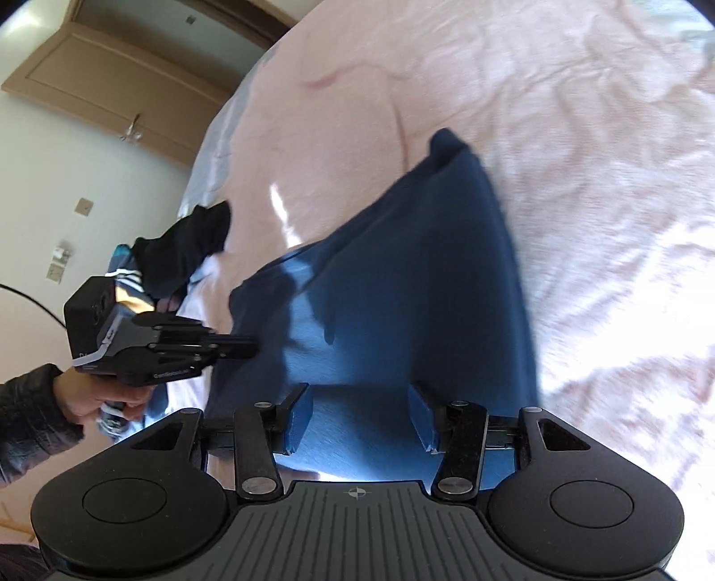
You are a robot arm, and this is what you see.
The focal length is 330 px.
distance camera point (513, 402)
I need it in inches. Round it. 6in.
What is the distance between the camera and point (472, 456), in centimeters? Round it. 7cm.
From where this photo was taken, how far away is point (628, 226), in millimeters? 140mm.
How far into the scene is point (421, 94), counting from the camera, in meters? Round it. 0.31m.
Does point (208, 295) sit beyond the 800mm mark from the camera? No.
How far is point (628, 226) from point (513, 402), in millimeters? 124mm.
